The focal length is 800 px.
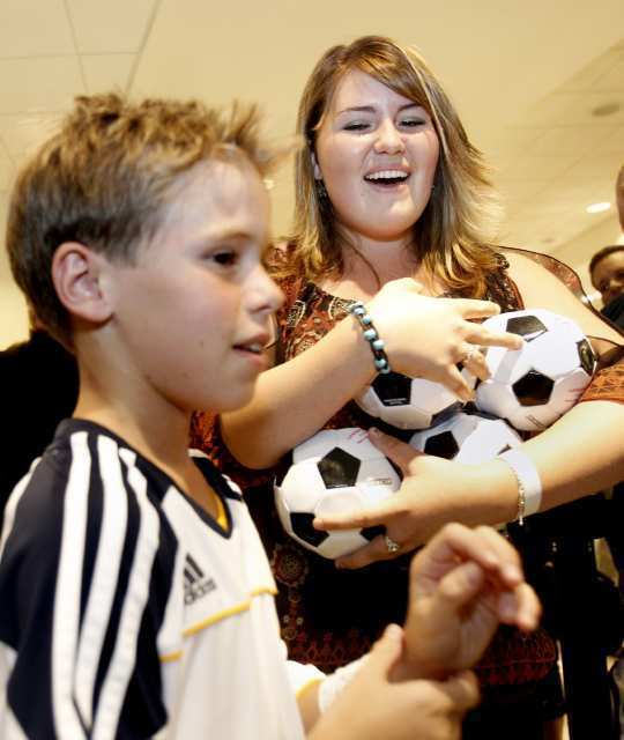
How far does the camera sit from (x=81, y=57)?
10.9ft

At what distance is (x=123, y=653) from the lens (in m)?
0.53

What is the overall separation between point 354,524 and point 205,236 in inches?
16.6

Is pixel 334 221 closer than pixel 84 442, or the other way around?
pixel 84 442

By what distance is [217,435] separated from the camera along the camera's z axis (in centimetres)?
111

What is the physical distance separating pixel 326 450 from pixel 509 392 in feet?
0.84

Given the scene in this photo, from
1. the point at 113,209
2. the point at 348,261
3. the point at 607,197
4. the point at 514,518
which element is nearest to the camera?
the point at 113,209

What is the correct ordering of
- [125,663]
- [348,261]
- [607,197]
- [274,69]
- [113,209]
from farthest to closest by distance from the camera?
[607,197] > [274,69] > [348,261] > [113,209] > [125,663]

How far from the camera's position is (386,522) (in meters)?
0.95

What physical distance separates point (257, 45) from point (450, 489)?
2.90 meters

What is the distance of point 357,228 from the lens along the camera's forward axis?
125 cm

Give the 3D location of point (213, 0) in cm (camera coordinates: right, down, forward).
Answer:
(-37, -138, 298)

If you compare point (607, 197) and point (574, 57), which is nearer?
point (574, 57)

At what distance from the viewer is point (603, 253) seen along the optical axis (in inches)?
141

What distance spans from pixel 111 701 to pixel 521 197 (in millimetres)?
6677

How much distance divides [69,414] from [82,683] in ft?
2.60

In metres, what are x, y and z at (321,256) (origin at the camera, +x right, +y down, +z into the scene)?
(0.02, -0.18, 1.26)

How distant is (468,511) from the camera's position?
938 millimetres

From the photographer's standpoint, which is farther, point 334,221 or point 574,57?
point 574,57

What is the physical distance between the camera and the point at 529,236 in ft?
26.9

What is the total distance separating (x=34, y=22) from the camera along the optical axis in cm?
298

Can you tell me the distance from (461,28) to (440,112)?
8.31ft

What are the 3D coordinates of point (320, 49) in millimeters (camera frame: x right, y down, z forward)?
(38, -1403, 3492)
